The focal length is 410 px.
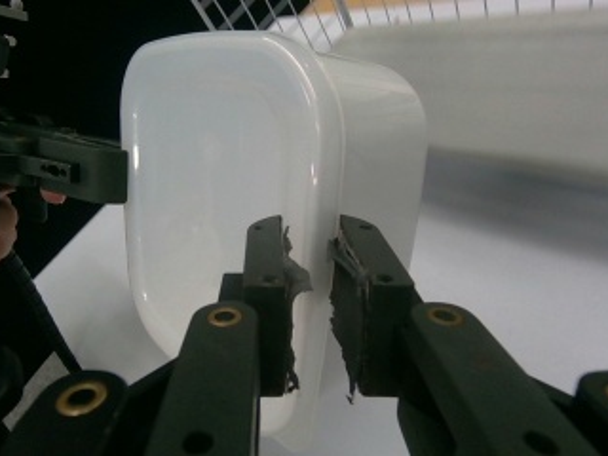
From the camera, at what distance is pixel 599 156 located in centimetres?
25.0

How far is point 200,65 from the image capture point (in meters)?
0.13

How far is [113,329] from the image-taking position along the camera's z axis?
0.36 m

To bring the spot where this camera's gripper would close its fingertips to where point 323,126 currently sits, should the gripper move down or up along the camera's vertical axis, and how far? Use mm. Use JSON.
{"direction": "up", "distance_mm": 30}

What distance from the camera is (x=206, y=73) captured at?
5.01 inches

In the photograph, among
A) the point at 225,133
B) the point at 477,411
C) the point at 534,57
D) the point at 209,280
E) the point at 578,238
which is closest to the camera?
the point at 477,411

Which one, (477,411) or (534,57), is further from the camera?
(534,57)

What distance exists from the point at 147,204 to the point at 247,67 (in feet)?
0.31

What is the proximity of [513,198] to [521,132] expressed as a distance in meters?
0.05

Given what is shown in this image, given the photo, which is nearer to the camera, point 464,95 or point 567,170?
point 567,170

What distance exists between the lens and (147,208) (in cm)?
17.9

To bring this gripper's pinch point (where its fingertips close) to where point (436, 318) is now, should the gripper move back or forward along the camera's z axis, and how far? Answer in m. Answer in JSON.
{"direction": "back", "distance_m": 0.042}

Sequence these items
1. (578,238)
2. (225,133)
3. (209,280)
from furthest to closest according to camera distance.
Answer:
(578,238) > (209,280) > (225,133)

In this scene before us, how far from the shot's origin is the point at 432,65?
14.48 inches

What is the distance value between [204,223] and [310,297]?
71 millimetres

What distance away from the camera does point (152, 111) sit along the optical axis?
16.3 cm

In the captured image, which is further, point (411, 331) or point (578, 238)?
point (578, 238)

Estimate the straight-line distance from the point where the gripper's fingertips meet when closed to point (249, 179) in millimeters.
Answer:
31

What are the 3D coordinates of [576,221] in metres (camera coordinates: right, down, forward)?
(0.155, -0.004, 0.246)

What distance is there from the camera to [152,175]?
17.2 centimetres

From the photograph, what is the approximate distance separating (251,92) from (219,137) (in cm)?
2.8

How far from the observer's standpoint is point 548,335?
0.713 feet

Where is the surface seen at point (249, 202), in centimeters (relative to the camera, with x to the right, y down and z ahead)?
(-1.7, -0.8, 13.0)

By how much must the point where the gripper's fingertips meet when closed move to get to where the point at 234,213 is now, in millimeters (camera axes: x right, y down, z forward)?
(-25, -11, 27)

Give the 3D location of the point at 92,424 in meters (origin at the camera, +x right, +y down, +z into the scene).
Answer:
(-0.025, 0.023, 0.047)

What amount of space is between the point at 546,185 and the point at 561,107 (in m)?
0.06

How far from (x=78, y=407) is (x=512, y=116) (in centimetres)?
31.6
